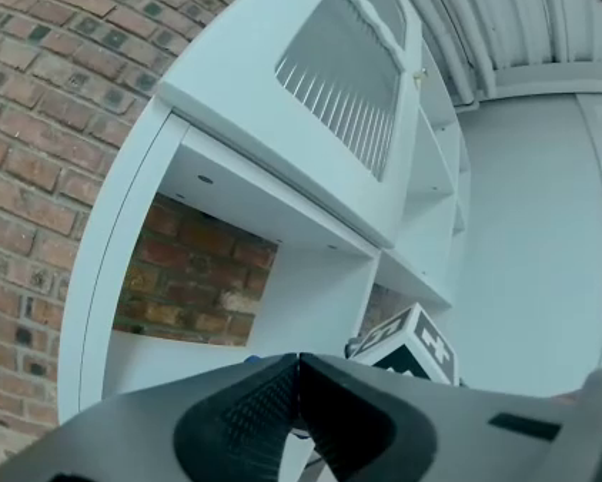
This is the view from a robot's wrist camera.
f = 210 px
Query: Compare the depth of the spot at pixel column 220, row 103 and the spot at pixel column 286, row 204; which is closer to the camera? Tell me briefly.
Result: Looks like the spot at pixel column 220, row 103.
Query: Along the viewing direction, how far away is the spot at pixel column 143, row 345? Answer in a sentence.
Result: The camera is 26 cm from the spot at pixel column 143, row 345.
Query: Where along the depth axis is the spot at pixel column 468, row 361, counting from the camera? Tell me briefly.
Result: Estimated at 62 cm.
